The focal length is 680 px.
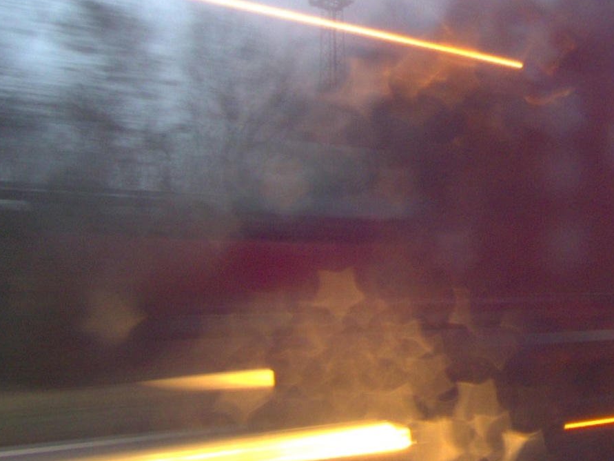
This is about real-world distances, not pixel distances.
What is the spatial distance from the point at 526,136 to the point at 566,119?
0.28 m

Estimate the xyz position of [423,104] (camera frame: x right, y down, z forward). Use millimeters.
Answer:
(713, -729, 4096)

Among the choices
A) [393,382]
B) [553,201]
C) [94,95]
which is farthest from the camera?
[94,95]

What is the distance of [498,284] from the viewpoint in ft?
11.6

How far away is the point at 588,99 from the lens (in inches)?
146

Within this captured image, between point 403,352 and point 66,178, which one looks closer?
point 403,352

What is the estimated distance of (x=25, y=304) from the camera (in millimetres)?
10706

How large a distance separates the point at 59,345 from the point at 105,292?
48.9 inches

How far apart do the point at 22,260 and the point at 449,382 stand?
9.21 metres

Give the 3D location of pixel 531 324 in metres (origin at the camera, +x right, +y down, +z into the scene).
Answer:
(1.22, 0.49, 3.56)

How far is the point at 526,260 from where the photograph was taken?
3.55 m

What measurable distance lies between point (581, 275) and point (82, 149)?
9.78m

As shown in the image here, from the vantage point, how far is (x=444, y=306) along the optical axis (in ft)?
11.4

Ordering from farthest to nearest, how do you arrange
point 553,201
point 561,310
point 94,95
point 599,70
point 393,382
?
point 94,95 → point 599,70 → point 393,382 → point 561,310 → point 553,201

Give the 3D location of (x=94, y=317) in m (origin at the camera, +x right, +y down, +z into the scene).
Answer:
(-3.30, 1.33, 10.96)

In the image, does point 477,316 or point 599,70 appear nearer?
point 477,316

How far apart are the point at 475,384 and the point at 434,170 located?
2.73m

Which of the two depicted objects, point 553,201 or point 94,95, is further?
point 94,95

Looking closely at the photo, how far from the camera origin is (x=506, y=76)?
3.62 m

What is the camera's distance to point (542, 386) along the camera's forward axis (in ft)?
11.7

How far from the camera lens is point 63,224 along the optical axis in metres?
10.7

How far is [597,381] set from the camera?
145 inches

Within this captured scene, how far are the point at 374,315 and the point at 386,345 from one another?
0.20 meters
